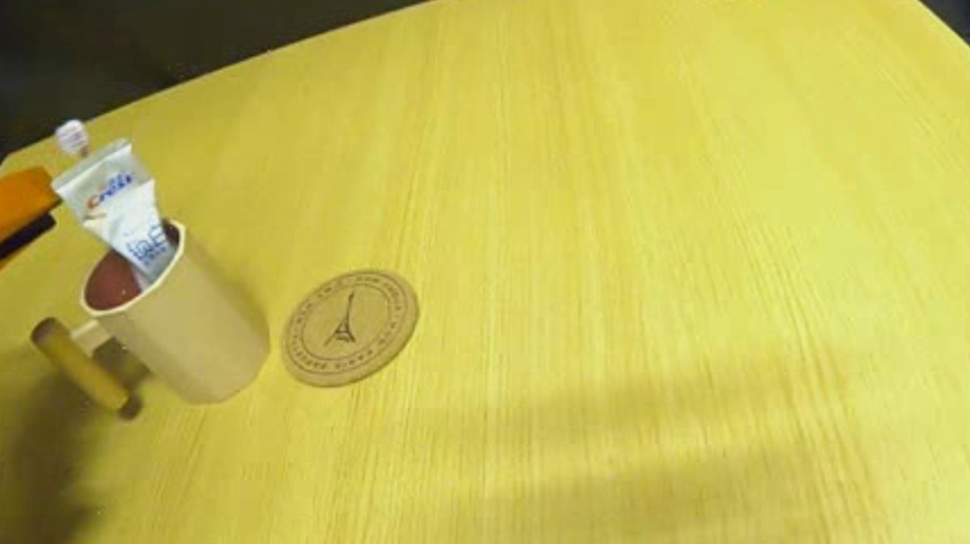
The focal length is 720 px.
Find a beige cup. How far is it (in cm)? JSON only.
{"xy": [184, 327], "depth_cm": 38.8}
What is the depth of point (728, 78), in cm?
44.7
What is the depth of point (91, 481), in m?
0.403
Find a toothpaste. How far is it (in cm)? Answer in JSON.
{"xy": [105, 184], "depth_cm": 35.0}
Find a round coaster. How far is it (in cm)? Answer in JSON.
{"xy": [345, 332], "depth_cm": 41.9}
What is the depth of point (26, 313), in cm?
58.7
